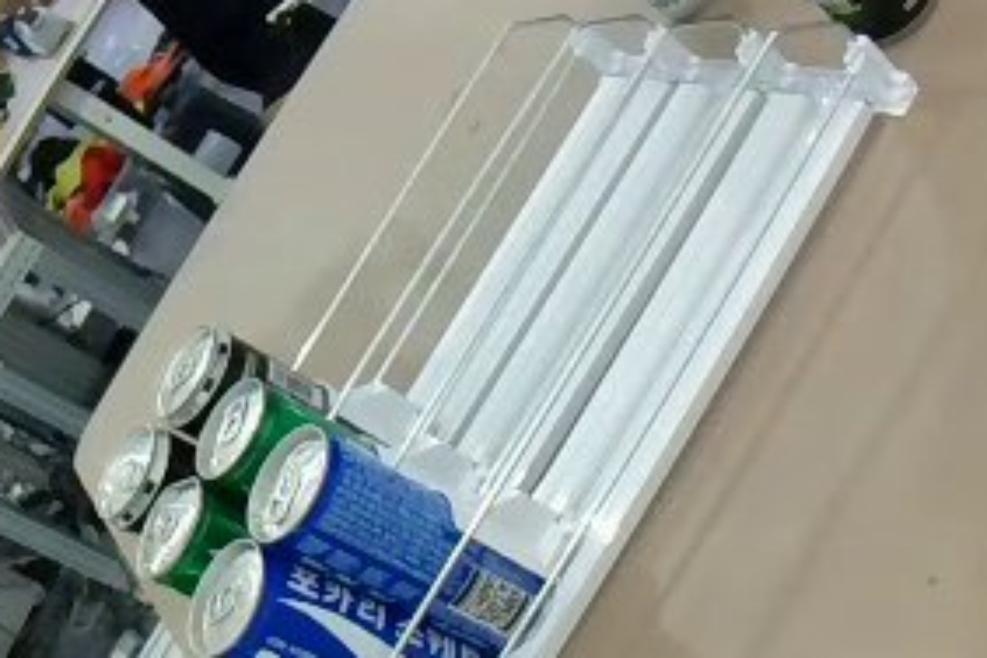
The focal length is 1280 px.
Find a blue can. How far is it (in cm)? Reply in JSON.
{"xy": [344, 512], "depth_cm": 50.0}
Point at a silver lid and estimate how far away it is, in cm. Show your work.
Pixel: (229, 593)
Edge pixels: (206, 651), (251, 545)
Size in pixels = √((251 − 206)² + (651 − 545)²) = 115 px
Real size ≈ 4.7 cm
Distance = focal length × real size / size in pixels = 1280 × 4.7 / 115 = 52.3 cm
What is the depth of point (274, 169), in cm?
109.7
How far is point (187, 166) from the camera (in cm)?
244.1
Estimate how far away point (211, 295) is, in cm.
107.9
